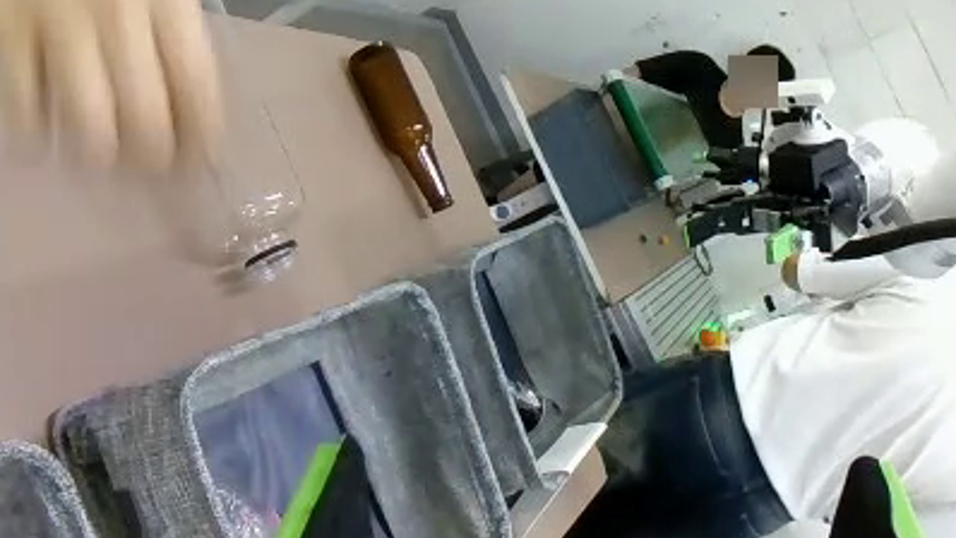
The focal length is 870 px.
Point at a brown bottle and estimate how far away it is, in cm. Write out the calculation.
Pixel: (380, 75)
Edge pixels: (366, 46), (441, 210)
Apparent size = √((441 − 366)² + (210 − 46)²) = 180 px
Real size ≈ 19.1 cm
Distance from the camera = focal length × real size ÷ apparent size = 870 × 19.1 ÷ 180 = 92.3 cm
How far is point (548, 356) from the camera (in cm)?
93.8
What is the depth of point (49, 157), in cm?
49.5
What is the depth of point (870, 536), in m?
0.13
